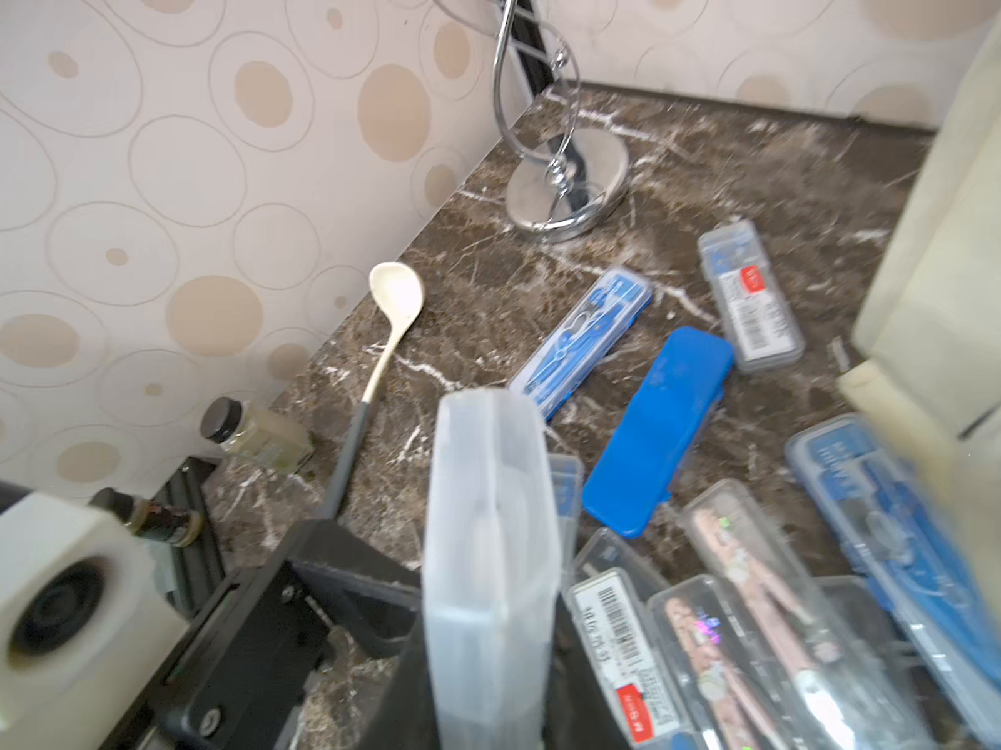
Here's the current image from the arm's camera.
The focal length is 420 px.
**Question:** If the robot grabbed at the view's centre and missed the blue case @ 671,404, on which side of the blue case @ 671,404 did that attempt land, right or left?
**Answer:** left

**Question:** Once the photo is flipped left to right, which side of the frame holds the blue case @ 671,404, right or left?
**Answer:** left

